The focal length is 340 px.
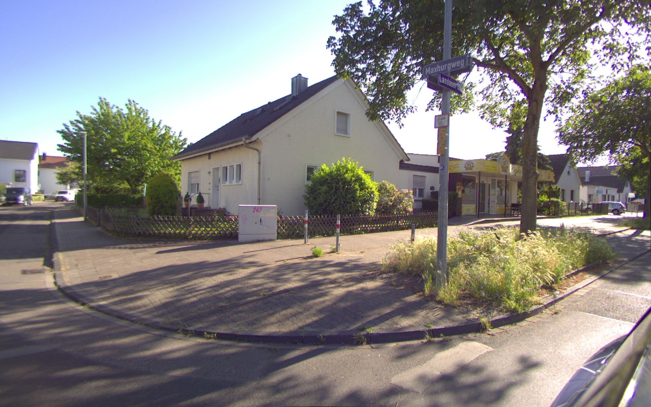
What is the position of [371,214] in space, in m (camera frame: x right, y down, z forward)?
(1.94, 0.56, 13.04)

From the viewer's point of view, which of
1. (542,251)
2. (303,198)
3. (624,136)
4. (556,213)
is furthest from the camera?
(556,213)

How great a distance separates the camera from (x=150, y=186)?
41.1 feet

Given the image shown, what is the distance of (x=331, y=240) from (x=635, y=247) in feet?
34.0

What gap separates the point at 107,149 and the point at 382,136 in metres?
17.7

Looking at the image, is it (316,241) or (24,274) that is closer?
(24,274)

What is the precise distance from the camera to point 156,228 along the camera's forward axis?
33.9ft

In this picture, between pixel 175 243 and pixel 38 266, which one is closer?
pixel 38 266

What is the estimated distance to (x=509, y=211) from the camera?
25.4m

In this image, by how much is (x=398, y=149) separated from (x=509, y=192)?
43.1ft

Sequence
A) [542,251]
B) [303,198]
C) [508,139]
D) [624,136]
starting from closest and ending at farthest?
[542,251] < [303,198] < [624,136] < [508,139]

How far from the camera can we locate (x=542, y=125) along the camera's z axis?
8683 mm

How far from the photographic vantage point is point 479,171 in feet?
67.8

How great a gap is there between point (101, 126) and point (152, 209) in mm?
14867

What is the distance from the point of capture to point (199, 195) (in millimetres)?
18804

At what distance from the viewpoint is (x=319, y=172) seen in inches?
540

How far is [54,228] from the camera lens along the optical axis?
14.2m

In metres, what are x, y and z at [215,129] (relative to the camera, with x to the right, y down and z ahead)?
(-7.12, -4.53, 22.69)

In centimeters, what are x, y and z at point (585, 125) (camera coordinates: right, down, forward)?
(1658, -447, 2115)

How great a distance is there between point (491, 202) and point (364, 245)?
18455 mm

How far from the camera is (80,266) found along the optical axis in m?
7.42

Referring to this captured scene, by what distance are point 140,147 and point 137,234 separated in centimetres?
1552

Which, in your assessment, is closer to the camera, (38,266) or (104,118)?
(38,266)
